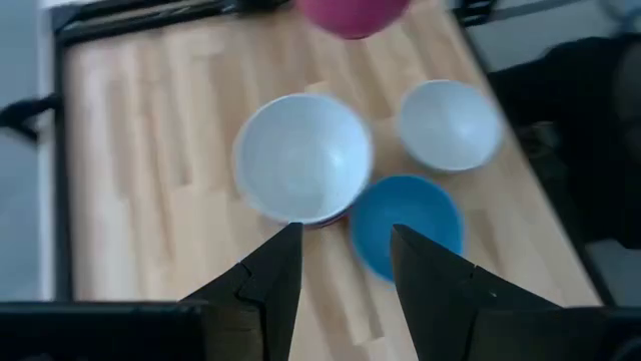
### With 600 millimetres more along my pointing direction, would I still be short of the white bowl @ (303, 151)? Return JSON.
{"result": false}

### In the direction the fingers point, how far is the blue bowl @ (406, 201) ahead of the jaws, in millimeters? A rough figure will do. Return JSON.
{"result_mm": 352}

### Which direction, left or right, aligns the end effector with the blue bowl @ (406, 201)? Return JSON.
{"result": "right"}

